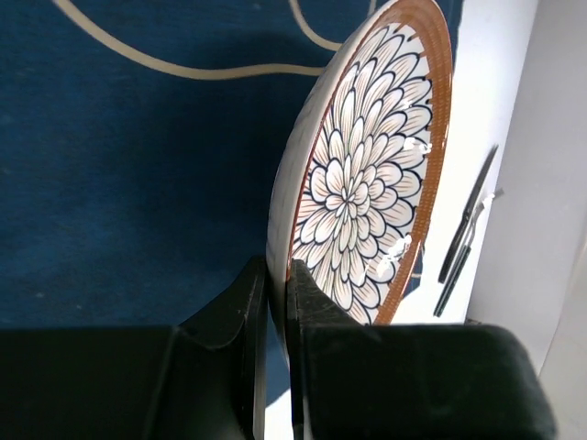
Q: is the spot at pixel 406,162 more distant from the lens than the spot at pixel 96,300
Return a boolean.
A: True
Q: Compare the depth of the spot at pixel 62,352 and the spot at pixel 274,265; which is closer to the camera?
A: The spot at pixel 62,352
Q: Along the viewing direction, how far away is the spot at pixel 553,27 in cm? Round it. Write numbers in words.
A: Fifty-three centimetres
Q: How far away from the viewer does the spot at pixel 383,251 sit in cm? Round it. Write numbers in words.
A: Twenty-eight centimetres
